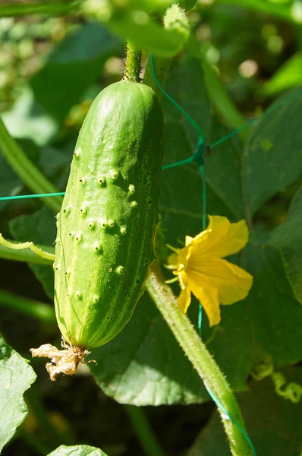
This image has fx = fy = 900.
From this photo, how wide is the green cucumber at [108, 215]? Answer in a sentence.
Answer: The width of the green cucumber at [108, 215] is 1.4 inches.
The yellow flower at [212, 267] less wide than 3.5 inches?
Answer: yes
The green cucumber at [108, 215]: how long? Answer in a sentence.
Answer: The longest side of the green cucumber at [108, 215] is approximately 3.9 inches.
